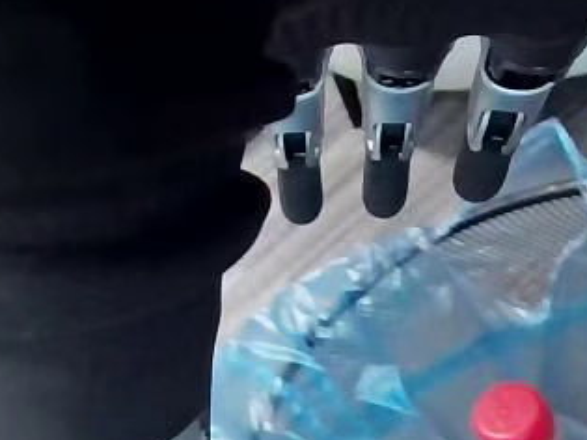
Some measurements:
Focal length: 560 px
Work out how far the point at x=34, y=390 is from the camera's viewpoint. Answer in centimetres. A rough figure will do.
6 cm.
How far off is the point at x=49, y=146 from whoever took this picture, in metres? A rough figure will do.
0.05 m.
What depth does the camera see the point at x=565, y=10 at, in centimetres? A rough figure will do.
8 cm.
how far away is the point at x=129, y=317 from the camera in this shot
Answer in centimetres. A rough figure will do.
6 cm.
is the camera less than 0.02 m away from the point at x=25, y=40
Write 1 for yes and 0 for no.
0
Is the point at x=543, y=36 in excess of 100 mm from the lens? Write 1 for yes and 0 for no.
0
